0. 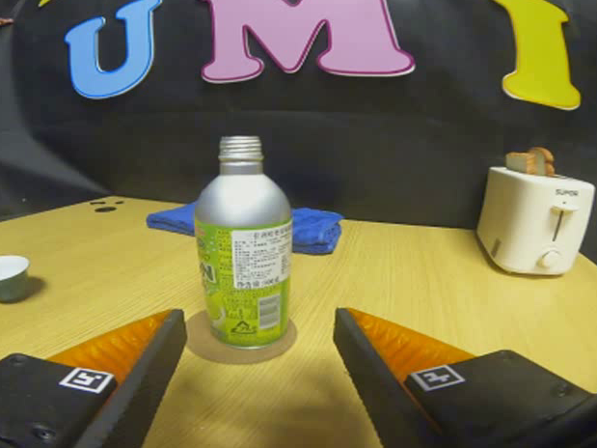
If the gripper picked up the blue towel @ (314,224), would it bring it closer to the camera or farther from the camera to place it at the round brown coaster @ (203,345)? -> Closer
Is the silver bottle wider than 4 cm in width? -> Yes
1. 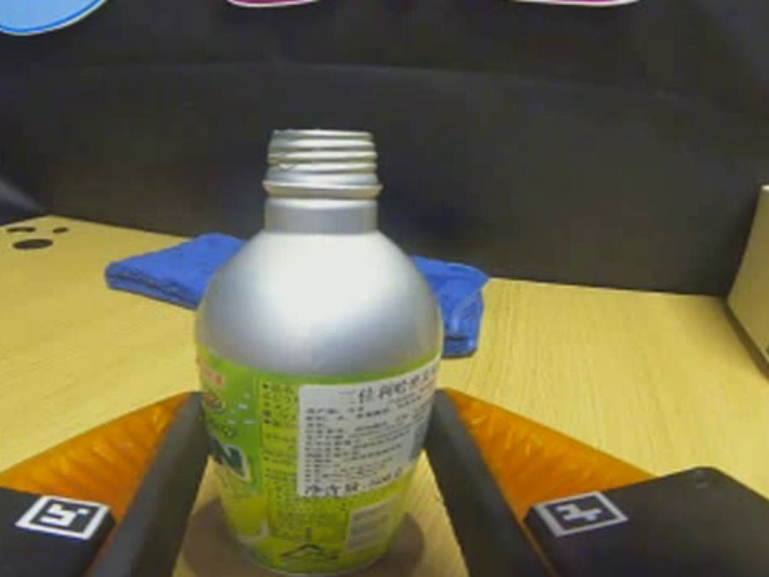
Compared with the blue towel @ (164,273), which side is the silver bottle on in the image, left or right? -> Right
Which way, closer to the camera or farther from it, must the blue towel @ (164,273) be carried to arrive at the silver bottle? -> Closer
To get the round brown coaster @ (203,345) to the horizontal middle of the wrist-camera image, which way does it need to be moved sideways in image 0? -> Right
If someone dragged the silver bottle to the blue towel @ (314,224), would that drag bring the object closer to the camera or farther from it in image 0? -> Farther
